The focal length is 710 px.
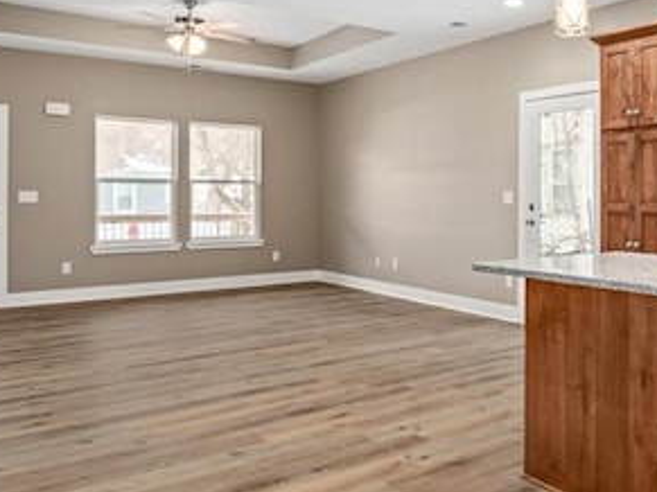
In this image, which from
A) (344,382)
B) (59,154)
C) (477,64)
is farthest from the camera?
(59,154)

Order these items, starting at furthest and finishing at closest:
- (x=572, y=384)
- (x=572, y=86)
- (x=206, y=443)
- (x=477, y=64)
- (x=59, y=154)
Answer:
(x=59, y=154), (x=477, y=64), (x=572, y=86), (x=206, y=443), (x=572, y=384)

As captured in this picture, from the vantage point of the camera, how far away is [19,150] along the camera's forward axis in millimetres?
8082

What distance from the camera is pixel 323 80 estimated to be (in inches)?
361

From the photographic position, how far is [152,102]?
28.3 feet

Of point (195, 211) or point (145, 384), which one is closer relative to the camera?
point (145, 384)

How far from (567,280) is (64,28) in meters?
6.43

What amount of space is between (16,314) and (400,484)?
5609mm

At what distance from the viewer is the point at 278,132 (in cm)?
937

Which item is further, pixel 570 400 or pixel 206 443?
pixel 206 443

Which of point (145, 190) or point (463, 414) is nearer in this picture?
point (463, 414)

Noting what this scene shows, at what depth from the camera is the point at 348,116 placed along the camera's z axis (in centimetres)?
896

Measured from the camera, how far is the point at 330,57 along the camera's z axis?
7.78 m

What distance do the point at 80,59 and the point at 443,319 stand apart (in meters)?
4.90

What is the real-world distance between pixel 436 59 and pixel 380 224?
2.11m

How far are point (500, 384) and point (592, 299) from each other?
1.93 metres

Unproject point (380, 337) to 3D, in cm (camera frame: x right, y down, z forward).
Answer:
(46, 75, 599)

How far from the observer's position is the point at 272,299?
8.26m

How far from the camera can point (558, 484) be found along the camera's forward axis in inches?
112

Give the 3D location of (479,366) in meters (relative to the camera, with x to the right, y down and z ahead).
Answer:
(1.06, 0.84, 4.88)

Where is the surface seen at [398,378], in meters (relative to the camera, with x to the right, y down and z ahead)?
(0.48, 0.85, 4.71)

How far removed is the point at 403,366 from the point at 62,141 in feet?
16.7

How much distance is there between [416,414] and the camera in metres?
3.95
